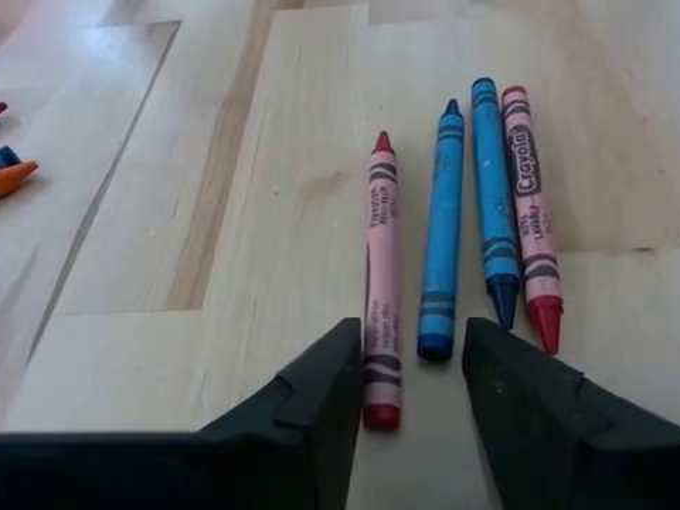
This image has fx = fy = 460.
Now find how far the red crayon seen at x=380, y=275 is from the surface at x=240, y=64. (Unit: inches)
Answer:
Roughly 4.7 in in a straight line.
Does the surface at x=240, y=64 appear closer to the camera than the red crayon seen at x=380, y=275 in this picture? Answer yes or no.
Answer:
no
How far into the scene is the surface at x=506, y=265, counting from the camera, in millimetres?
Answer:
It's 110 mm away.
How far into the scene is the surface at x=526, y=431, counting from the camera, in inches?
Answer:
About 2.8 in.
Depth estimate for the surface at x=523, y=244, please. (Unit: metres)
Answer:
Roughly 0.114 m.
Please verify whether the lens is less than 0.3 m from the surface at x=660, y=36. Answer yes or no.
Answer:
yes
